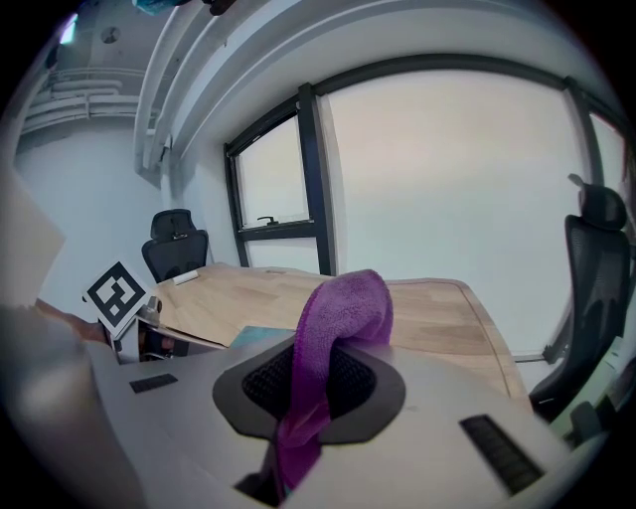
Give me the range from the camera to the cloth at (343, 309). Looks like 8.8 centimeters.
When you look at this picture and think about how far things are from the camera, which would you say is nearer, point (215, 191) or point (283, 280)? It looks like point (283, 280) is nearer.
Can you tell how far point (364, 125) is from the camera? Maybe 61.0 centimeters.
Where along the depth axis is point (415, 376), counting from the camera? About 4.7 centimeters from the camera.
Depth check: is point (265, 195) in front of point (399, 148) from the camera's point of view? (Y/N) N.
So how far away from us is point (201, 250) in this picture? Roughly 101.9 centimeters from the viewpoint.
